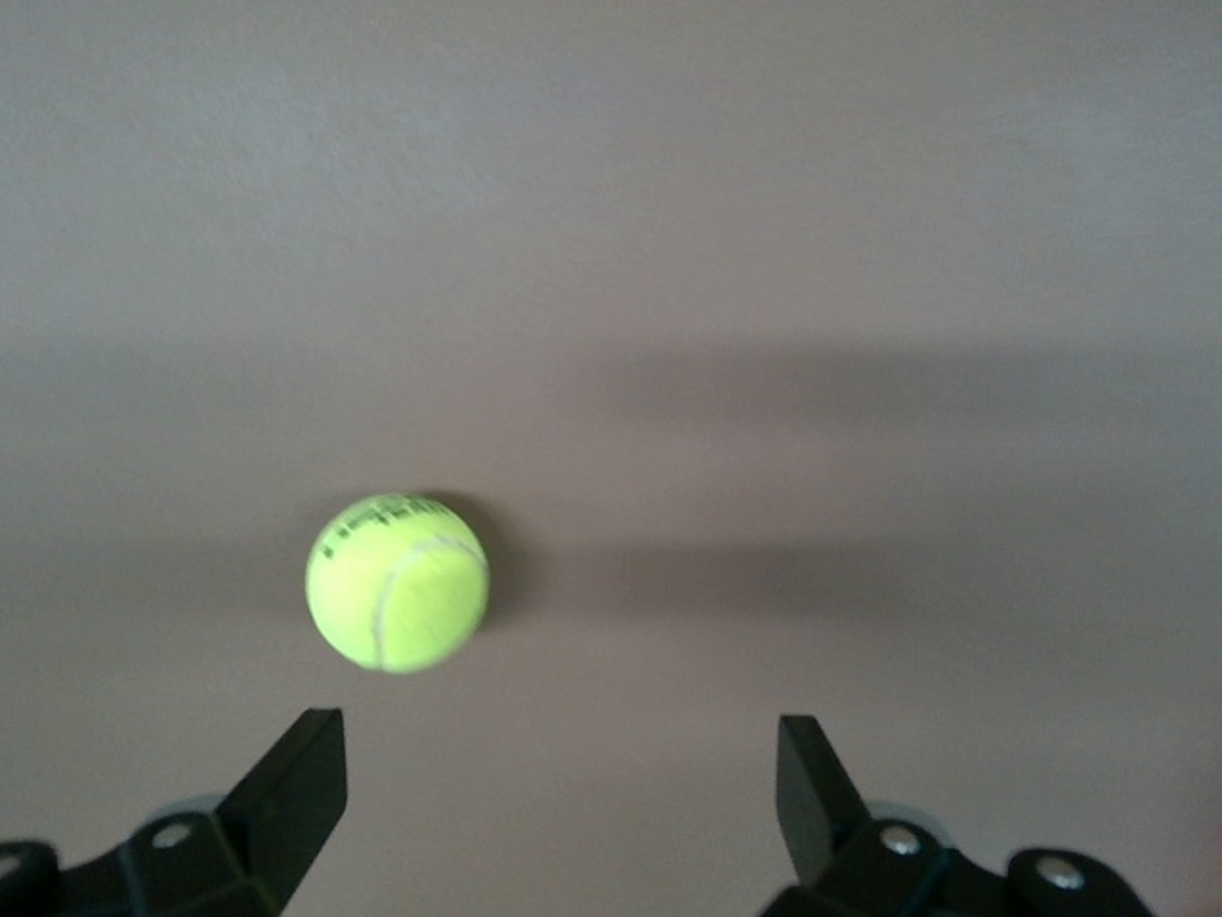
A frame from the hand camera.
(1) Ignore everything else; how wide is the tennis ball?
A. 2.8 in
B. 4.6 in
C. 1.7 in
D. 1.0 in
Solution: A. 2.8 in
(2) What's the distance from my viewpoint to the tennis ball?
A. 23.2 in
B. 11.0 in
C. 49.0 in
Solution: B. 11.0 in
